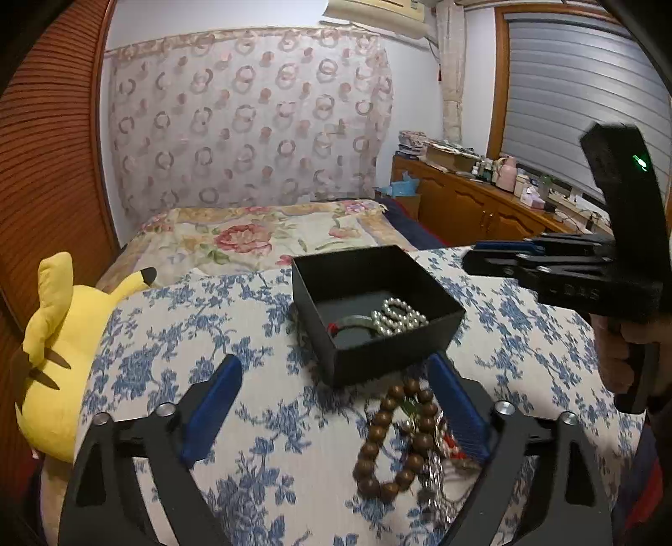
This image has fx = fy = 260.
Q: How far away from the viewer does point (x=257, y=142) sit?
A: I'd say 168.2 cm.
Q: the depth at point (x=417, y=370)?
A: Point (x=417, y=370) sits about 22.4 cm away.
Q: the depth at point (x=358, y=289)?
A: Looks like 30.8 cm.
